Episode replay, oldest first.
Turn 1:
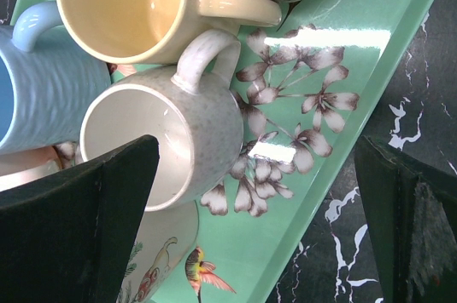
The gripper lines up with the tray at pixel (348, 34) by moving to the right.
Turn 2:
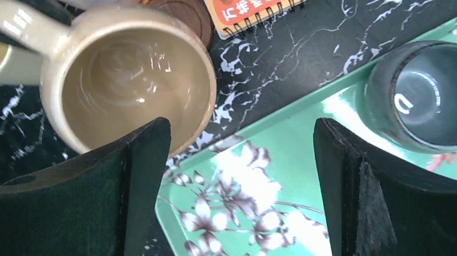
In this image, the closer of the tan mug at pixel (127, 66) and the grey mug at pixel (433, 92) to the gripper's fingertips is the tan mug.
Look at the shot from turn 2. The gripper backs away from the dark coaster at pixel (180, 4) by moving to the right.
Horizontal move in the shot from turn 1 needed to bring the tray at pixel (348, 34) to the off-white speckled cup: left.
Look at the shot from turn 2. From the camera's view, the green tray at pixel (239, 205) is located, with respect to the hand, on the left.
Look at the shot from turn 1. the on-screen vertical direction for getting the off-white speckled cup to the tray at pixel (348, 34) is up
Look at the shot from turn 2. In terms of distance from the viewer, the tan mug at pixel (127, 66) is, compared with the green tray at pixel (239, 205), closer.
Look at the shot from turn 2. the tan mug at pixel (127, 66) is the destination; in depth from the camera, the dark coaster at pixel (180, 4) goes closer
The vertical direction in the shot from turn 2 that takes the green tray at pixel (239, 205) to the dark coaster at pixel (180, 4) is up.
